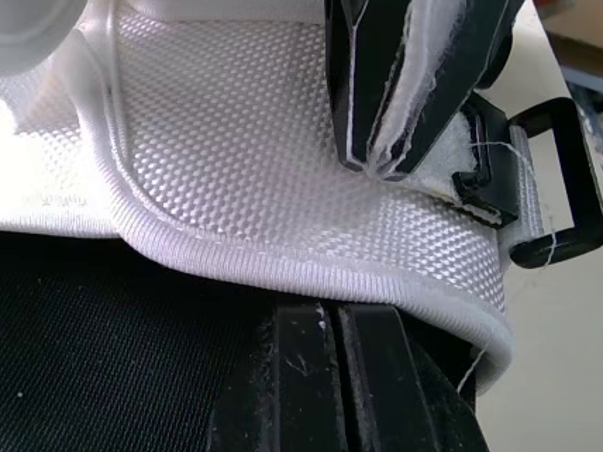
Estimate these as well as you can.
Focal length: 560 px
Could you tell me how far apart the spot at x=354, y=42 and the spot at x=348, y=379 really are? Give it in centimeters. The distance is about 5 centimeters.
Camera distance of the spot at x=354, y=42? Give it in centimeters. About 8 centimeters.
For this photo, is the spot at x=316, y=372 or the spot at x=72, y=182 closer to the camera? The spot at x=316, y=372 is the nearer one.
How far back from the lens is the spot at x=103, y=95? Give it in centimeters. It's 10 centimeters away.
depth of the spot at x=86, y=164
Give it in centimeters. I'd estimate 9 centimeters.
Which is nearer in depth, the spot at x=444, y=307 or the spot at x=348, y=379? It looks like the spot at x=348, y=379 is nearer.
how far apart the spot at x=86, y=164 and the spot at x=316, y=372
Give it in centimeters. Roughly 6 centimeters.
